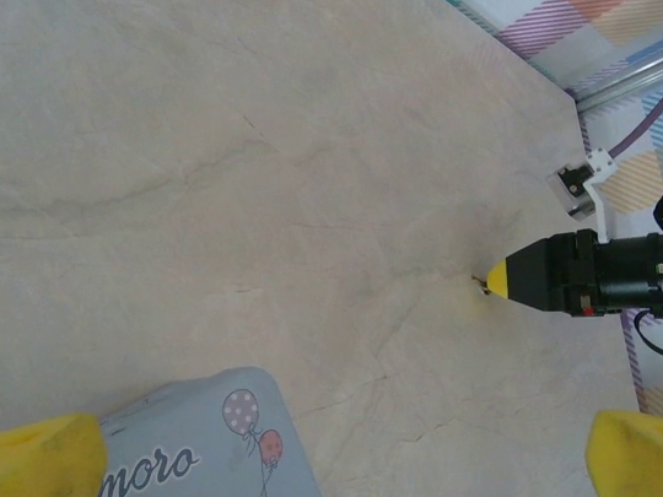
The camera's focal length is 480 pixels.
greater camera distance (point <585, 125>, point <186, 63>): Point <585, 125>
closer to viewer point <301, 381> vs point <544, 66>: Point <301, 381>
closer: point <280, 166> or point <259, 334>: Point <259, 334>
